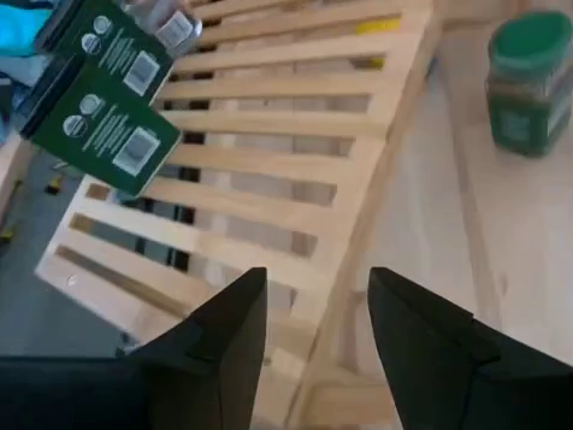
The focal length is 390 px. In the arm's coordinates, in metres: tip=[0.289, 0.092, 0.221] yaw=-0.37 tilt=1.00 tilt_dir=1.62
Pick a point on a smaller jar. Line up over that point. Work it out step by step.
Smaller jar: pixel (532, 76)
Spot straight below the gripper: (469, 382)
Offset right in the picture ≈ 0.090 m
Offset up in the picture ≈ 0.155 m
Picture right, in the arm's axes = (cos(yaw), sin(yaw)) = (cos(-0.37), sin(-0.37)) = (0.932, -0.362)
Picture up, in the arm's axes = (-sin(yaw), cos(yaw)) = (0.362, 0.932)
Move = offset right × picture right + offset up × picture up = 0.090 × (0.932, -0.362) + 0.155 × (0.362, 0.932) = (0.140, 0.112) m
New position = tip + move = (0.289, 0.092) + (0.140, 0.112) = (0.429, 0.204) m
Length of the move = √(0.140² + 0.112²) = 0.179 m
Lined up already (within 0.02 m)? 0.179 ≥ 0.02, so no
